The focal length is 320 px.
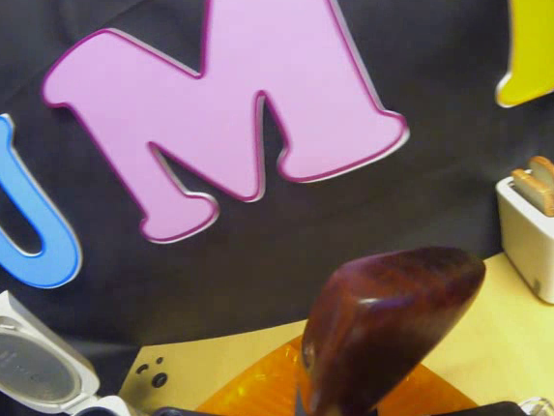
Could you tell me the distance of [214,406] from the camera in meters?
0.083

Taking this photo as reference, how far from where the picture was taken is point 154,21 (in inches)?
9.44

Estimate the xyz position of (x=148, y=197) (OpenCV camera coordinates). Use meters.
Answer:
(-0.156, -0.013, 0.355)

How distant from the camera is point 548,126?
0.344 metres

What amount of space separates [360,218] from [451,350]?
28.0 cm

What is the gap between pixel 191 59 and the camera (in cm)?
26.6

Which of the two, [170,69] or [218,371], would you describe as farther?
[218,371]

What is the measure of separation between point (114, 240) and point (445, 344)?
0.526m

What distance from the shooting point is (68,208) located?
1.173ft

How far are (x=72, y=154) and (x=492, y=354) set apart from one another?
0.642m

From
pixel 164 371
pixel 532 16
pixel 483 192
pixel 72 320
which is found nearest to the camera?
pixel 532 16

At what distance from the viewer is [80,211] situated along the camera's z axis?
36.2cm

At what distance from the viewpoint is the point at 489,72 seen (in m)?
0.293

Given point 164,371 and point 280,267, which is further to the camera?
point 164,371

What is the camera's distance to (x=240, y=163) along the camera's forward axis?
33.8cm

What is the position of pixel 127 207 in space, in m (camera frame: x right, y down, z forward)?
(-0.191, 0.000, 0.364)

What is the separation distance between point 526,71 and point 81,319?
3.060 feet
